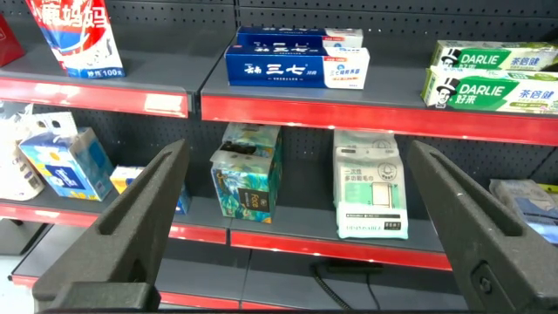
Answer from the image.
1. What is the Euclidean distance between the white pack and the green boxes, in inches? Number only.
14.7
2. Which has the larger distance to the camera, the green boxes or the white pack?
white pack
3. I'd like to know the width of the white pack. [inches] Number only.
6.7
